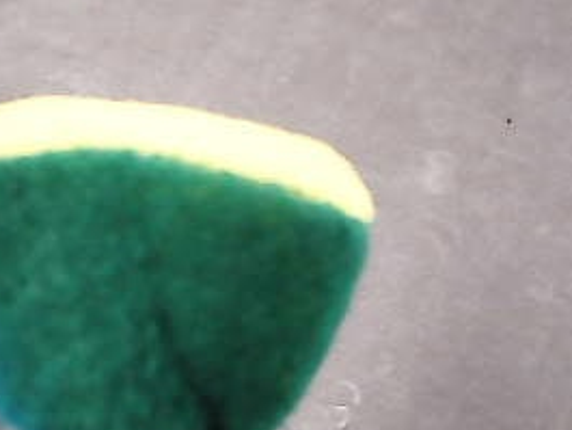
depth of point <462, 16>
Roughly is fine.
That's 0.57 m.

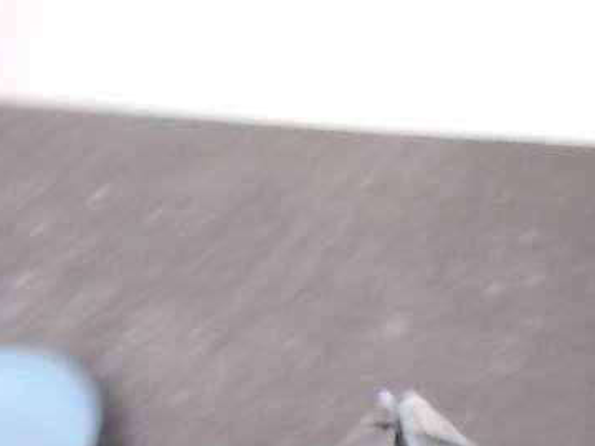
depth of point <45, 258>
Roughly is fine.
That's 0.68 m.

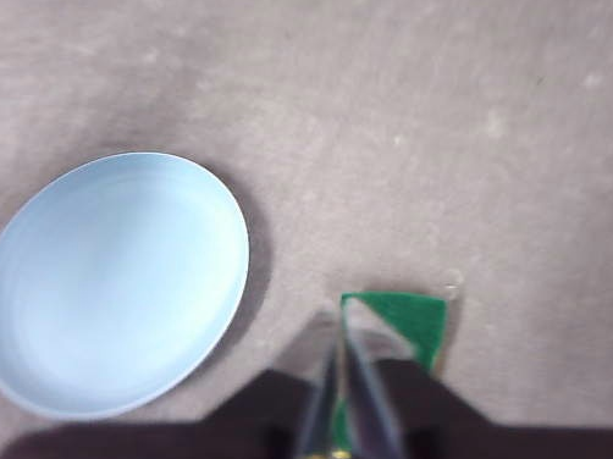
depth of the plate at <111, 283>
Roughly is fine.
That's 0.43 m.

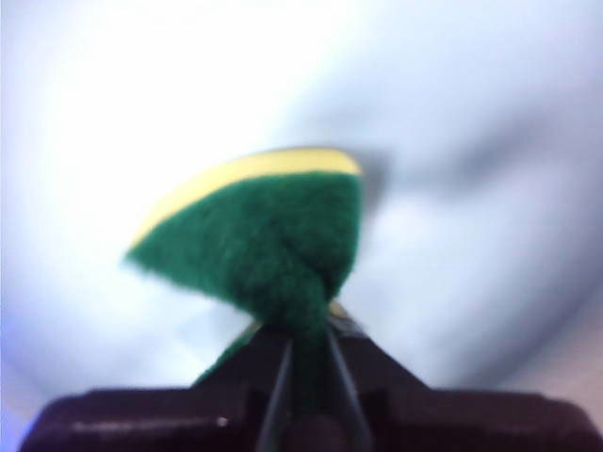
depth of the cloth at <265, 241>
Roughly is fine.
That's 0.14 m.

